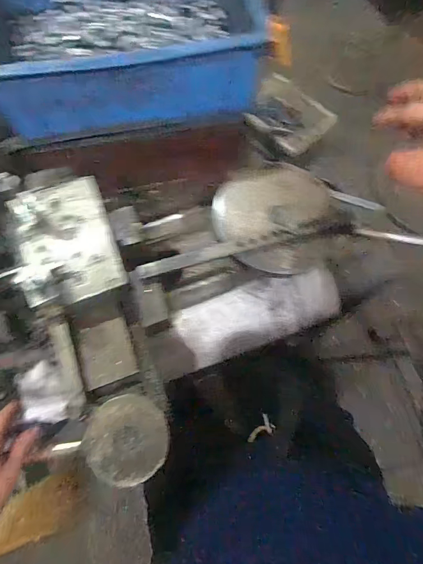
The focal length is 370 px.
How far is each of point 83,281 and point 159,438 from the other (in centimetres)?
22.2

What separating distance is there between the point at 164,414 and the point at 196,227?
29.9cm

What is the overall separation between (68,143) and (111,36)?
185 millimetres

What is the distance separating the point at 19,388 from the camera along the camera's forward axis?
2.035 feet

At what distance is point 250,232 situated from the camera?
0.578m

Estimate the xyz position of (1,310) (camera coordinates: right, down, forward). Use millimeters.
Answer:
(-336, 46, 592)

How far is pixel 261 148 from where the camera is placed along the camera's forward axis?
78.9 centimetres

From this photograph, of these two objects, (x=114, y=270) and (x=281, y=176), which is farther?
(x=281, y=176)

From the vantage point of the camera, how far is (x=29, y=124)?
541 mm

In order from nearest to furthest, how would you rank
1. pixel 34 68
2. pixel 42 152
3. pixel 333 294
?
pixel 34 68 → pixel 42 152 → pixel 333 294

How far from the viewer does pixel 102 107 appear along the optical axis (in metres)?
0.575

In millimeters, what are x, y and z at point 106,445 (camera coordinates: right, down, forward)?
(-128, 200, 450)

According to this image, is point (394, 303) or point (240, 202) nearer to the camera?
point (240, 202)

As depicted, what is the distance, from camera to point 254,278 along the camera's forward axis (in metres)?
0.627

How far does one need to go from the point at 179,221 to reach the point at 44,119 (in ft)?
0.814

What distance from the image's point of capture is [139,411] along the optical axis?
464 millimetres

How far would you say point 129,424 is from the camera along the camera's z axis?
0.460m

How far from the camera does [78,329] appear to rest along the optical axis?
504mm

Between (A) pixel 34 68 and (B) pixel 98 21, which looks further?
(B) pixel 98 21

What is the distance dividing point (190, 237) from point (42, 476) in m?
0.381

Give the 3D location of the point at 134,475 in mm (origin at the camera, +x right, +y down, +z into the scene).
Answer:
(-91, 229, 438)

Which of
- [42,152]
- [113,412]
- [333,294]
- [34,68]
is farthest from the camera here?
[333,294]

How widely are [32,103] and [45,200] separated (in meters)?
0.143
